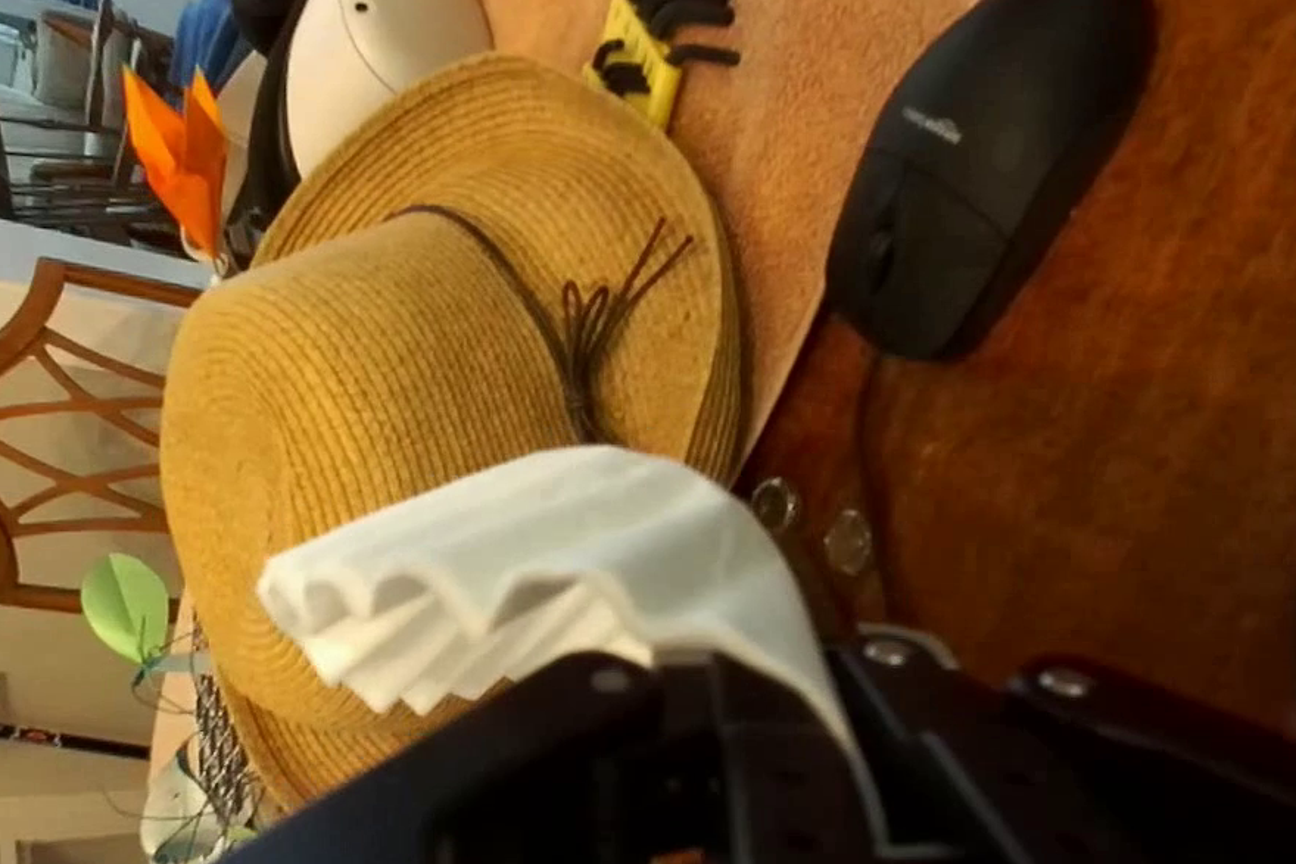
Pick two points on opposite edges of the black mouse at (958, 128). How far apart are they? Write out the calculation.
Physical size ≈ 5.5 cm
Edges: (896, 86), (1074, 206)
Apparent size = √((1074 − 896)² + (206 − 86)²) = 215 px
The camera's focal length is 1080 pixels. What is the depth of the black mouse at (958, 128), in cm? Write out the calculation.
Distance from the camera = focal length × physical size ÷ apparent size = 1080 × 5.5 ÷ 215 = 27.6 cm
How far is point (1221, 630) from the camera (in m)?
0.23
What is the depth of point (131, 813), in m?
2.06
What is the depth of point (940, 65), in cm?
27.4
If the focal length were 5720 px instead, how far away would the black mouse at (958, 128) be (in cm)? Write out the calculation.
Distance from the camera = focal length × physical size ÷ apparent size = 5720 × 5.5 ÷ 215 = 146.3 cm
